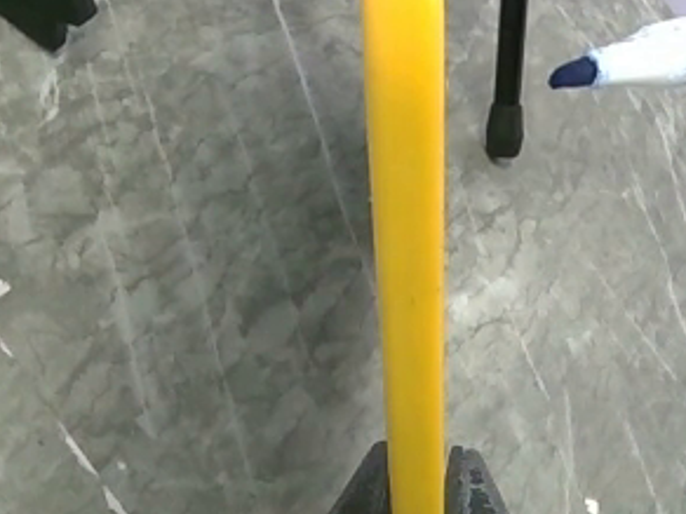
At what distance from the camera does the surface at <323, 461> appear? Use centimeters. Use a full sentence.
Looking through the camera, the surface at <323, 461> is about 30.8 centimeters away.

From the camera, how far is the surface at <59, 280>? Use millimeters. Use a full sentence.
The surface at <59, 280> lies at roughly 288 millimeters from the camera.

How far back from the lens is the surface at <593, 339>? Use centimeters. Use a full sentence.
The surface at <593, 339> appears at a camera distance of 43.3 centimeters.

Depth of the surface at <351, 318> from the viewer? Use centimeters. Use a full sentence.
The range from the camera to the surface at <351, 318> is 34.9 centimeters.

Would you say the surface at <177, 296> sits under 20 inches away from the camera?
Yes.

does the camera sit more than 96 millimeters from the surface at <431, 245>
No.

